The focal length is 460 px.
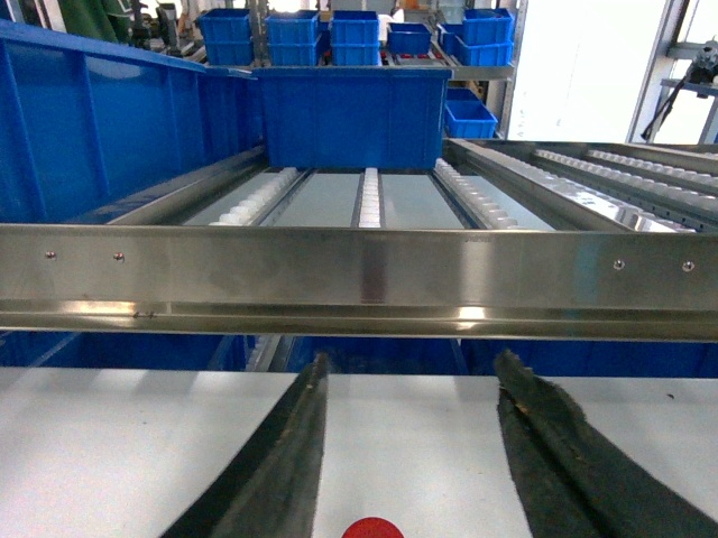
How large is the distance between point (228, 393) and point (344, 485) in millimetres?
157

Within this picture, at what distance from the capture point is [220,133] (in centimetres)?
80.7

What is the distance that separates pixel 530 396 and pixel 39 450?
0.452 meters

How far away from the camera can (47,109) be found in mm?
381

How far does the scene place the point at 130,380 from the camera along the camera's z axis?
459mm

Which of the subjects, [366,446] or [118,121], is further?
[118,121]

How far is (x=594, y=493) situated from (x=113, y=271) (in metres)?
0.384

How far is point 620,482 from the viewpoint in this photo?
0.211 ft

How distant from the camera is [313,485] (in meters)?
0.089

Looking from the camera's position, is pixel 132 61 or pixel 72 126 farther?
pixel 132 61

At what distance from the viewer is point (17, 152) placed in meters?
0.348

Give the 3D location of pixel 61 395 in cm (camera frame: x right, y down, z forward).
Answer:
(-30.3, 11.5, 44.0)

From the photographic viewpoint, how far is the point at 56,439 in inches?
15.50

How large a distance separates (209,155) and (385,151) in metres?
0.314

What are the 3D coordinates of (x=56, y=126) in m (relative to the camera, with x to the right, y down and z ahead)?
(-0.273, -0.134, 0.392)

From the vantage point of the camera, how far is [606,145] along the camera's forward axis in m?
1.258

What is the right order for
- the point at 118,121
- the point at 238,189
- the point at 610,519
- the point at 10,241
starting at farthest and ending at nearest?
the point at 238,189 → the point at 118,121 → the point at 10,241 → the point at 610,519
